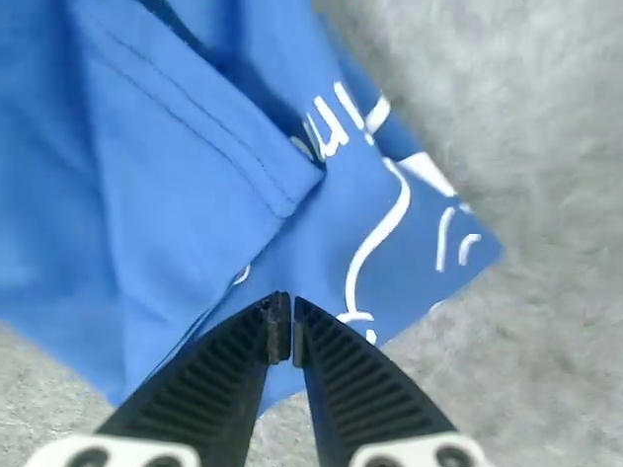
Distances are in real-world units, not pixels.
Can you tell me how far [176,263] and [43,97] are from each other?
0.073 meters

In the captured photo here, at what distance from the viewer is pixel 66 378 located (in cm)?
20.5

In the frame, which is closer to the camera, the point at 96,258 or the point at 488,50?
the point at 488,50

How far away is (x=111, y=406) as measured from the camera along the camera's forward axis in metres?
0.212

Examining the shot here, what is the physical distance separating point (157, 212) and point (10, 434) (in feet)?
0.498

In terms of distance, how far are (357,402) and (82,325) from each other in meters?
0.148

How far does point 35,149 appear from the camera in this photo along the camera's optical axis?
161 millimetres

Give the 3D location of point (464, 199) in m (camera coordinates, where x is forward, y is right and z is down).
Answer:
(0.163, 0.056, -0.012)

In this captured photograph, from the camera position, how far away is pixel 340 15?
14.0 cm

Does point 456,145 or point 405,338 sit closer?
point 456,145

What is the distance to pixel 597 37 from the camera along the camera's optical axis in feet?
0.461

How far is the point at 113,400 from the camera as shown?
0.688 feet

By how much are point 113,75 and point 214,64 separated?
1.39 inches

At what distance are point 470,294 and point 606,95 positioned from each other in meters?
0.085

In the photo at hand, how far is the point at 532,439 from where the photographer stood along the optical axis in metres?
0.211

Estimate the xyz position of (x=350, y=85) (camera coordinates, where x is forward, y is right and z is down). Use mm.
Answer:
(145, 13, -48)

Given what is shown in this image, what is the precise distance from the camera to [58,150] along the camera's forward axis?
16.3 cm

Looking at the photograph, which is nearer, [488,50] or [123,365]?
[488,50]

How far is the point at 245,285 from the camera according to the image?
178 mm

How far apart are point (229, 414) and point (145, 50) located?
0.114 meters

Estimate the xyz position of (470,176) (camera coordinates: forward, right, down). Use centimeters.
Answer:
(15.9, 5.7, -2.1)
